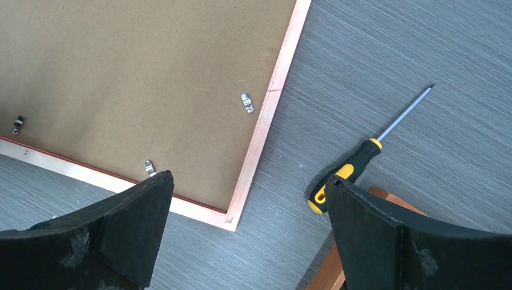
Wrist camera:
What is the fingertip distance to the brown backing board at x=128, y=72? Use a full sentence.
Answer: Right now, the brown backing board at x=128, y=72 is 23.4 cm from the gripper tips.
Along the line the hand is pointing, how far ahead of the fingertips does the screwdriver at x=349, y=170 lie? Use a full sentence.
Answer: Measured along the approach axis, the fingertips are short of the screwdriver by 7.8 cm.
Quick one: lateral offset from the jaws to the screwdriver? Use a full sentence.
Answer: The left/right gap between the gripper fingers and the screwdriver measures 10.6 cm right.
